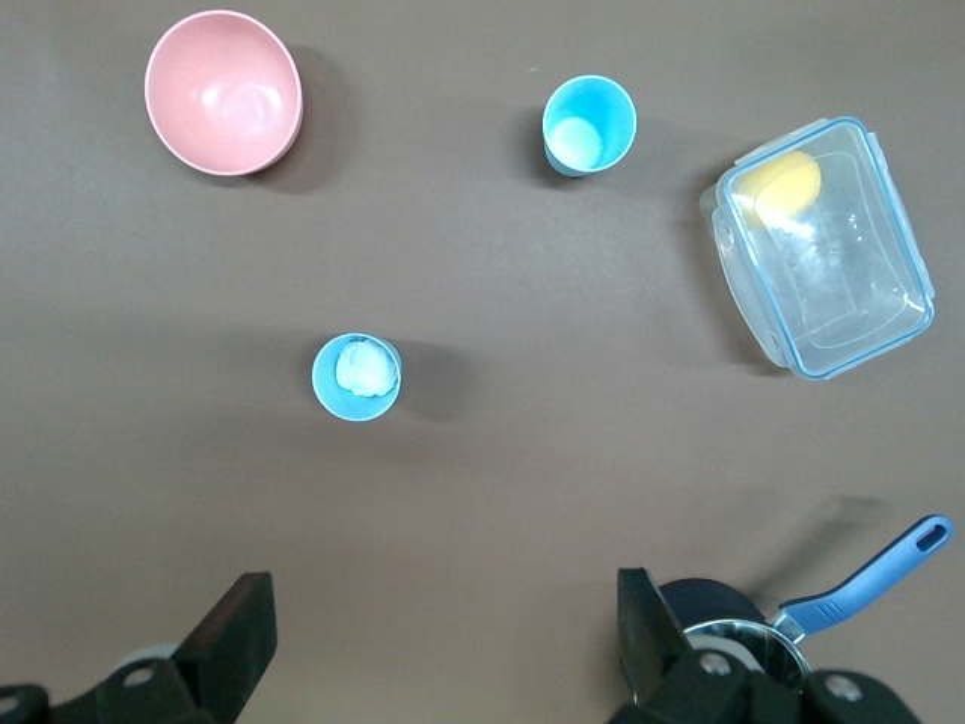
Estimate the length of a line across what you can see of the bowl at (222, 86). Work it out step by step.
True size ≈ 13.0 cm
Opposite edges: (145, 93), (300, 93)
Size in pixels = 300 - 145 = 155 px
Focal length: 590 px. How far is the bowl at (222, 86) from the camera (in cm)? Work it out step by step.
Distance from the camera = focal length · true size / size in pixels = 590 · 13.0 / 155 = 49.5 cm
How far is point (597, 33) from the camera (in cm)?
54.1
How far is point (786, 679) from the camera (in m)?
0.527
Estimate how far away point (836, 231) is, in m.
0.519
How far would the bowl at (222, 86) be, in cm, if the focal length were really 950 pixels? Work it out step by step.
Distance from the camera = focal length · true size / size in pixels = 950 · 13.0 / 155 = 79.7 cm
